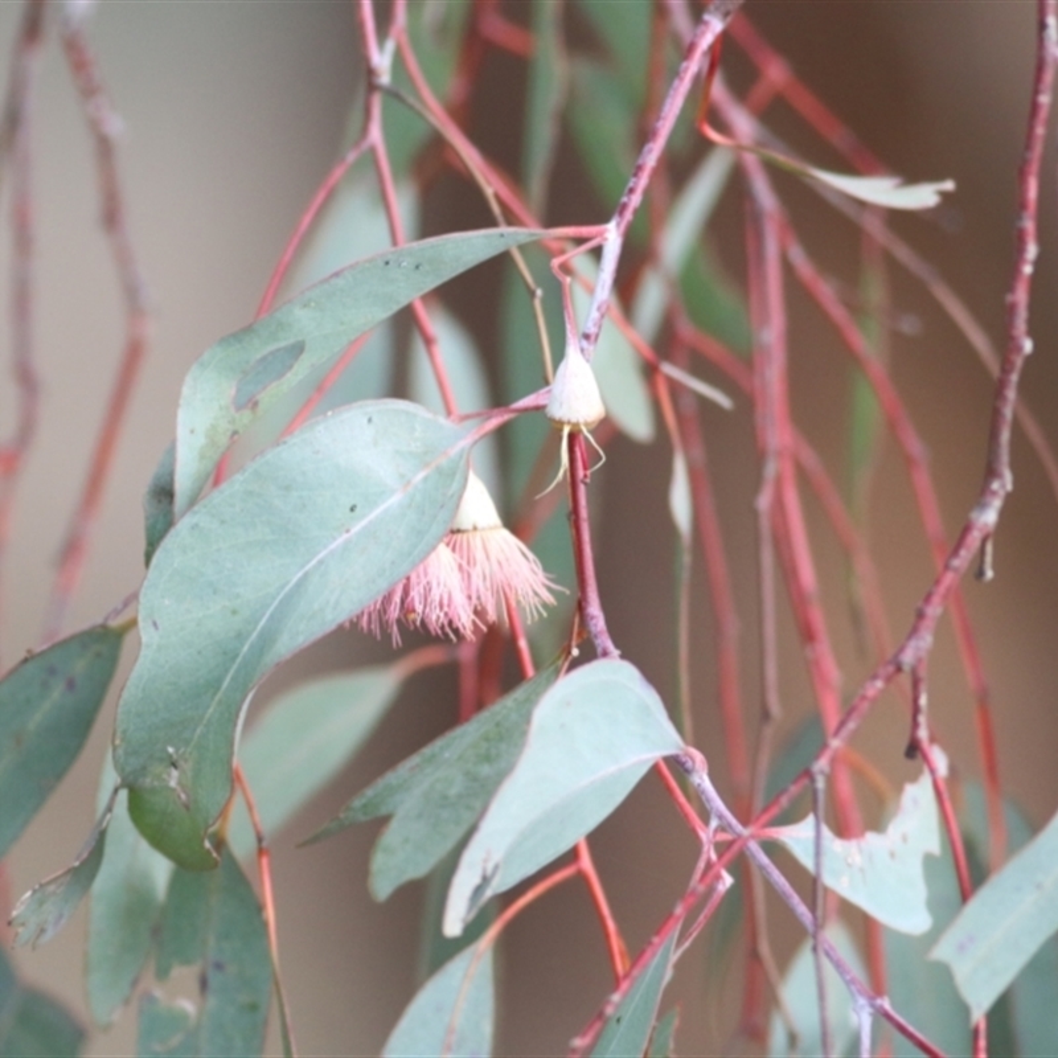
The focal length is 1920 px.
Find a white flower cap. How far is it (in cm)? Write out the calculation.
Location: (575, 393)
Edges: (571, 341), (577, 429)
Span in pixels = √((577 − 571)² + (429 − 341)²) = 88 px
Real span ≈ 1.3 cm
Depth = focal length × real span ÷ span in pixels = 1920 × 1.3 ÷ 88 = 28.4 cm
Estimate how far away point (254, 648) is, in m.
0.292
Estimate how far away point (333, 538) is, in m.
0.295
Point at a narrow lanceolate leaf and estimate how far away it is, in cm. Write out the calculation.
Location: (269, 595)
Edges: (130, 810), (411, 405)
Span in pixels = √((411 − 130)² + (810 − 405)²) = 493 px
Real span ≈ 7.5 cm
Depth = focal length × real span ÷ span in pixels = 1920 × 7.5 ÷ 493 = 29.2 cm
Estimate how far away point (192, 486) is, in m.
0.300
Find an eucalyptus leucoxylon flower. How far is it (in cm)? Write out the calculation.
Location: (464, 579)
Edges: (372, 632), (523, 545)
Span in pixels = √((523 − 372)² + (632 − 545)²) = 174 px
Real span ≈ 3.0 cm
Depth = focal length × real span ÷ span in pixels = 1920 × 3.0 ÷ 174 = 33.1 cm
